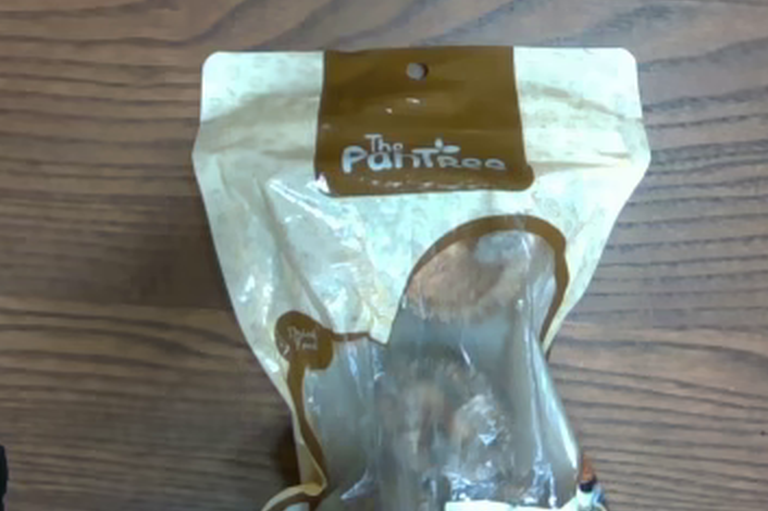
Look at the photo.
The forward offset of the snack bag at x=420, y=175 from the gripper's fingertips along the tool axis is 13.9 cm.
Relative to the end effector, the snack bag at x=420, y=175 falls on the right.
